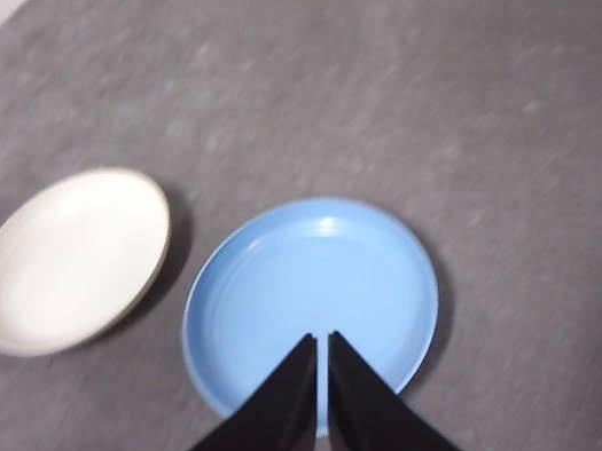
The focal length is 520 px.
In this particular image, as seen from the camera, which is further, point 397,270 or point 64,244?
point 64,244

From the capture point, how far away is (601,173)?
1.388 ft

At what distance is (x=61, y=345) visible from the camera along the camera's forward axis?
43.9 cm

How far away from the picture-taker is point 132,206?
52.3 cm

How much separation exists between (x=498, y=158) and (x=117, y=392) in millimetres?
379

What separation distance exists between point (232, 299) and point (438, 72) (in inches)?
12.54

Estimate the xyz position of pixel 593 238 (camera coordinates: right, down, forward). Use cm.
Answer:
(22.5, 1.0, 39.2)

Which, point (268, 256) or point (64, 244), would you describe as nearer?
point (268, 256)

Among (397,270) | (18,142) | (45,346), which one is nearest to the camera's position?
(397,270)

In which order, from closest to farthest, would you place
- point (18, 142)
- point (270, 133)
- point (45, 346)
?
point (45, 346) < point (270, 133) < point (18, 142)

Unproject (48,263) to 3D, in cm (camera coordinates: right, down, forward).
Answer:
(-24.6, 3.8, 51.7)

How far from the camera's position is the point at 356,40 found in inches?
23.79

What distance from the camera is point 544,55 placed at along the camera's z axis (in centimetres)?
51.6

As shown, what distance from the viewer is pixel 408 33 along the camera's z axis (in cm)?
58.7

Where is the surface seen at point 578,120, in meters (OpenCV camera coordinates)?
(0.250, -0.095, 0.459)

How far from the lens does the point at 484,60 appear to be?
1.751 ft

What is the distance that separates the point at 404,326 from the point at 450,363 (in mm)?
41

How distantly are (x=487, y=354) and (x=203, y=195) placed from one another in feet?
1.00

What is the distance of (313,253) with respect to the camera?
0.44 meters

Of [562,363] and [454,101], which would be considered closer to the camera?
[562,363]

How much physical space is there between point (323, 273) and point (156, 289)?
6.12 inches

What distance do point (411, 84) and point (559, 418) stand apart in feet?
1.15

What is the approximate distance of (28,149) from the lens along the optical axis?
641 mm
